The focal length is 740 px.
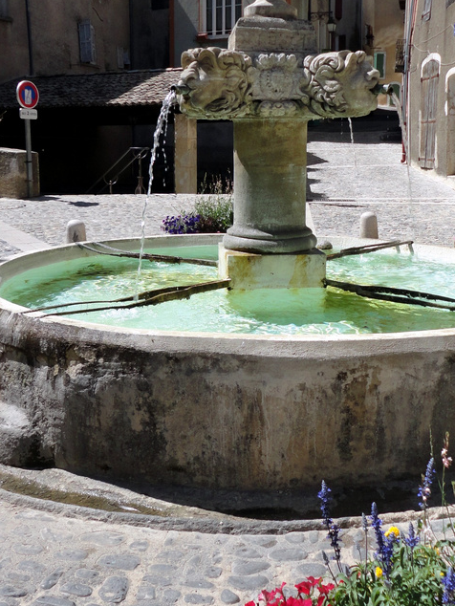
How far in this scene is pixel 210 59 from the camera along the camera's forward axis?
467cm

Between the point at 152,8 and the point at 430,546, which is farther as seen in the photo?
the point at 152,8

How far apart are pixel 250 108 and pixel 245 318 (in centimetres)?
141

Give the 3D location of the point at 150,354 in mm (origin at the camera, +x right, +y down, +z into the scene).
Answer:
(-368, 243, 3598)

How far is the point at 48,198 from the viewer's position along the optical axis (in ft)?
53.0

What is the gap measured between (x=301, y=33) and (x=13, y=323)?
2.74 metres

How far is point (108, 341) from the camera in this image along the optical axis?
367 centimetres

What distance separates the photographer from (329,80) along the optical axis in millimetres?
4750

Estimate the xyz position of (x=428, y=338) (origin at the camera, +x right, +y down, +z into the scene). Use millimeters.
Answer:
(987, 175, 3577)

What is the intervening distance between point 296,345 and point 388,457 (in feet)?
2.36

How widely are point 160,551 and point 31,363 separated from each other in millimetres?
1288

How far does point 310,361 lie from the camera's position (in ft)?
11.5

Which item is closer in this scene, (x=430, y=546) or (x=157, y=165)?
(x=430, y=546)

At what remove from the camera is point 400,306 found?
533cm

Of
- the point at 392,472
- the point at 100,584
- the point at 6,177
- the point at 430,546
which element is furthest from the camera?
the point at 6,177

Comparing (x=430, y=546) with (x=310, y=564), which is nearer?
(x=430, y=546)

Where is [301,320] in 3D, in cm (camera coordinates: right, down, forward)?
(50, 12, 498)

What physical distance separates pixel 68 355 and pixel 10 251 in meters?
7.37

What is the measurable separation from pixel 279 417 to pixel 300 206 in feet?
6.99

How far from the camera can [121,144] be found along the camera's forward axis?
26.2 meters

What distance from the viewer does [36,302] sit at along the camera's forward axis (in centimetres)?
552

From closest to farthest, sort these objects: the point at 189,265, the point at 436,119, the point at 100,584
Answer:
1. the point at 100,584
2. the point at 189,265
3. the point at 436,119

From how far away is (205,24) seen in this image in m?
24.4
